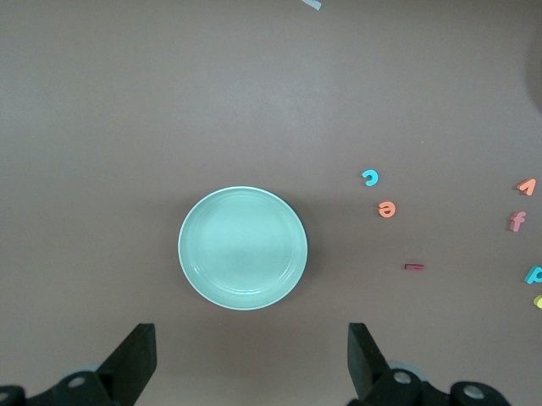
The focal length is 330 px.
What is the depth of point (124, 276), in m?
0.54
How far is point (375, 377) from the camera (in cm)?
11.3
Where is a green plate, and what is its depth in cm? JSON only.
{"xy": [241, 237], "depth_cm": 52.0}
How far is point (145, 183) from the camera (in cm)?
51.0
